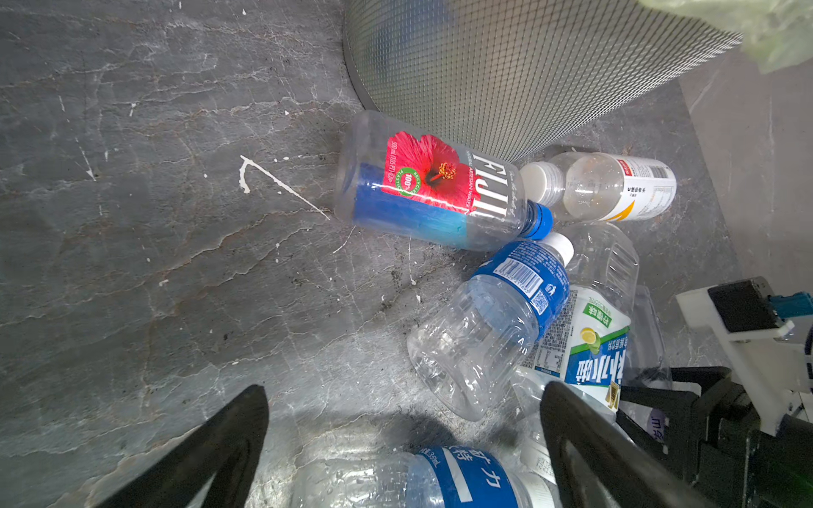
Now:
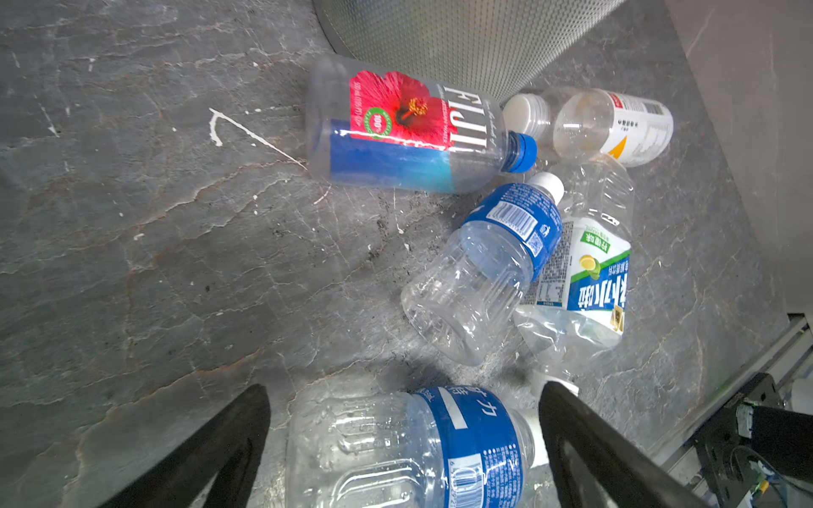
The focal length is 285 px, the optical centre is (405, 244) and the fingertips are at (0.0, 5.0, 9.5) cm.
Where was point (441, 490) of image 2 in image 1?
out of view
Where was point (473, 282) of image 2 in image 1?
[477, 332]
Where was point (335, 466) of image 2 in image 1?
out of view
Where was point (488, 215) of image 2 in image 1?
[495, 270]
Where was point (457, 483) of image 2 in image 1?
out of view
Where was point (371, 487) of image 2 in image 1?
out of view
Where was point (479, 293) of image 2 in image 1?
[482, 344]
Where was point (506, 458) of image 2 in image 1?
out of view
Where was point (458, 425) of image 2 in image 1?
[464, 498]
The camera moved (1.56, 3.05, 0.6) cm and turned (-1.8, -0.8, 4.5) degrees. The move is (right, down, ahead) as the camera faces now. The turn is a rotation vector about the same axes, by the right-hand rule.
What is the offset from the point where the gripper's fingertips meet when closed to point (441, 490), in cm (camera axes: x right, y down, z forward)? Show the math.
Match in image 1: out of view, so can't triangulate
Depth by eye ≈ 13.6 cm
Right of the camera ≈ 1.7 cm
Down from the camera ≈ 11.0 cm
Offset = (right, down, depth) - fingertips = (1.7, 11.0, 13.6) - (0.0, 5.0, 9.5) = (1.7, 6.0, 4.1) cm
Is that point where the fingertips would close? no
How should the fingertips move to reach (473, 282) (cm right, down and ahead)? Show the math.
Match in image 1: (477, 332)
Lens distortion: small, but non-square pixels can throw off triangulation
Depth by eye ≈ 17.4 cm
Right of the camera = (x - centre x) * depth / focal length = (473 - 405) * 17.4 / 285 = 4.2 cm
Down from the camera = (y - centre y) * depth / focal length = (282 - 244) * 17.4 / 285 = 2.3 cm
Offset = (right, down, depth) - fingertips = (4.2, 2.3, 17.4) - (0.0, 5.0, 9.5) = (4.2, -2.7, 7.9) cm
Is that point where the fingertips would close? no
